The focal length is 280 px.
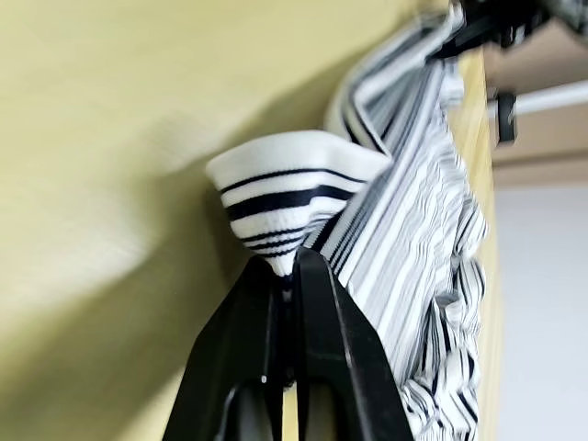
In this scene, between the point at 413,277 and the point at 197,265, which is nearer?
the point at 197,265

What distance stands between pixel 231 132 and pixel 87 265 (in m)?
0.055

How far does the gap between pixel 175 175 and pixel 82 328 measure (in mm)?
44

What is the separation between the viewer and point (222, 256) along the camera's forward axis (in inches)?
3.31

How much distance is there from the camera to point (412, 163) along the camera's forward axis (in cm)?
20.2

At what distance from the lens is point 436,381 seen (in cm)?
20.5

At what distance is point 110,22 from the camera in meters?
0.069

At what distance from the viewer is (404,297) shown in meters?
0.184

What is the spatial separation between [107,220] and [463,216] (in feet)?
1.101

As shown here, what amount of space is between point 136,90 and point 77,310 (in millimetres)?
57

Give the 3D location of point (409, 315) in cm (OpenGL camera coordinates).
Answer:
(7.8, -5.3, -18.7)

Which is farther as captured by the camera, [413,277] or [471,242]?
[471,242]

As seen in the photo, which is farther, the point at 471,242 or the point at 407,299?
the point at 471,242

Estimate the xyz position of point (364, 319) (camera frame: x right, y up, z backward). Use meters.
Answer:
(0.017, -0.019, -0.065)

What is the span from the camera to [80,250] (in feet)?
0.211

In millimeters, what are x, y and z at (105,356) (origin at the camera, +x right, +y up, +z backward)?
(-45, -29, -67)

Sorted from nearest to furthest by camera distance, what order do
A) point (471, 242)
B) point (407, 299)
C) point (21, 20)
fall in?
point (21, 20) < point (407, 299) < point (471, 242)

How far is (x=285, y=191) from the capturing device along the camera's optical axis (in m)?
0.073

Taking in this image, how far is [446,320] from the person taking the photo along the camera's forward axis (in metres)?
0.238

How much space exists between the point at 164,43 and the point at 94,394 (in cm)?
9.4

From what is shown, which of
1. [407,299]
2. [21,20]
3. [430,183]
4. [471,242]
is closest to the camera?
[21,20]

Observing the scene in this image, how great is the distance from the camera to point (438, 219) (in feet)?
0.825

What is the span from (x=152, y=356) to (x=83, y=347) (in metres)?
0.017
